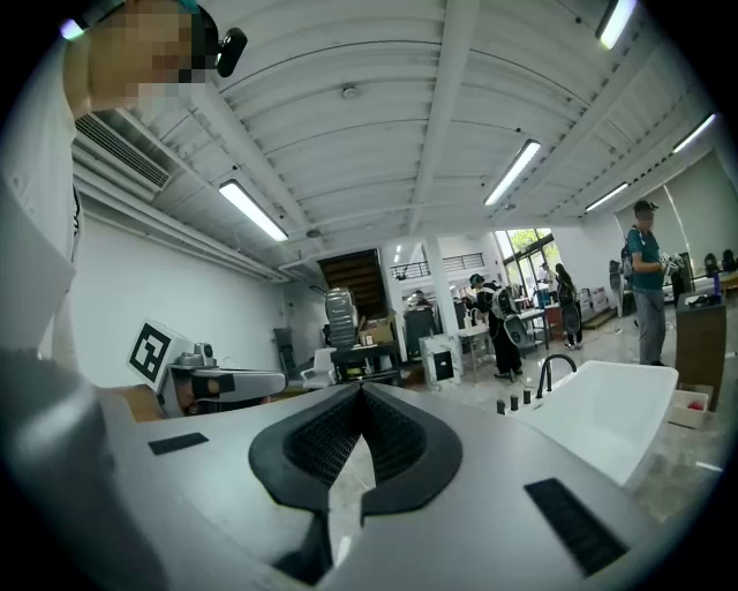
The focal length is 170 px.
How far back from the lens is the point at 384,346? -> It's about 271.7 cm away.
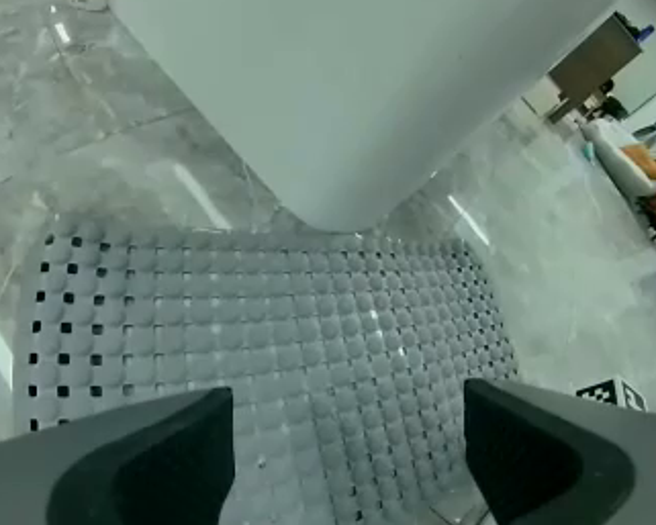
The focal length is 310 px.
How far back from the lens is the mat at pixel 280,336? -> It's about 33.7 cm away.
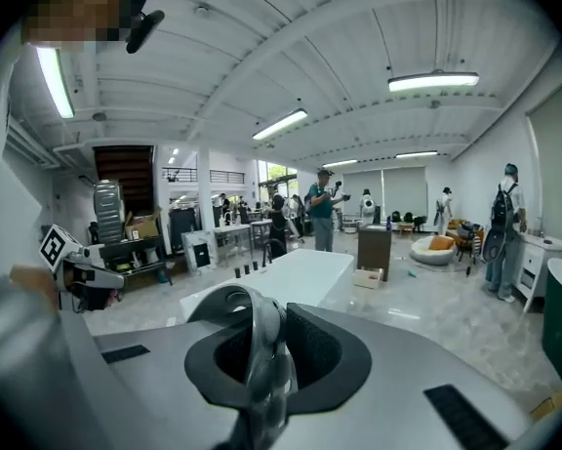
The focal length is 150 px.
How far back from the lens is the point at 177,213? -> It's about 285.0 cm away.
